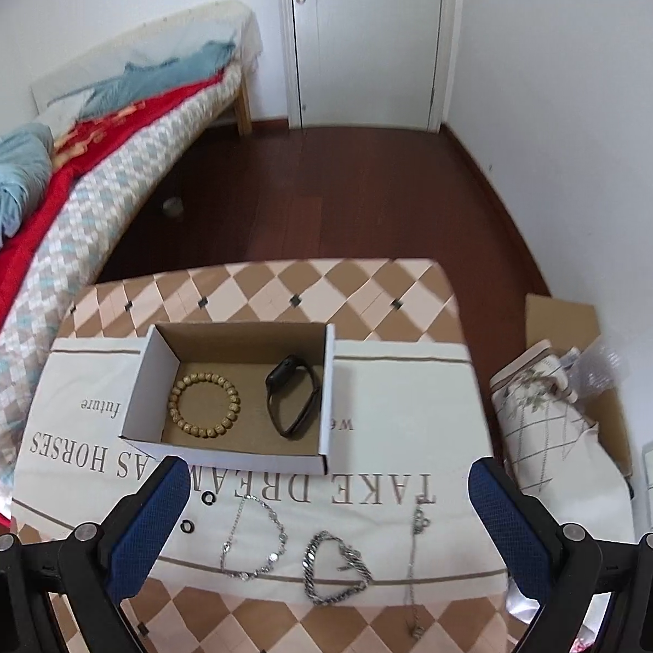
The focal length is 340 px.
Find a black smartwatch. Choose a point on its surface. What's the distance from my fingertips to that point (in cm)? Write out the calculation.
Where the fingertips would meet: at (331, 456), depth ≈ 12.9 cm
Black smartwatch: at (283, 372), depth ≈ 31.8 cm
Forward = object depth - fingertip depth = 31.8 - 12.9 = 18.9 cm
Right of the fingertips ≈ -4.4 cm
Down from the fingertips ≈ -2.8 cm
Straight-line distance = sqrt(forward^2 + right^2 + down^2) = sqrt(18.9^2 + (-4.4)^2 + (-2.8)^2) = 19.6 cm
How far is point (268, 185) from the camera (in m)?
1.334
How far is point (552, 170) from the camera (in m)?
0.762
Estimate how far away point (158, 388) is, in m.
0.314
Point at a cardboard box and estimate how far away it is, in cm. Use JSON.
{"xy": [241, 353], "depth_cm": 34.1}
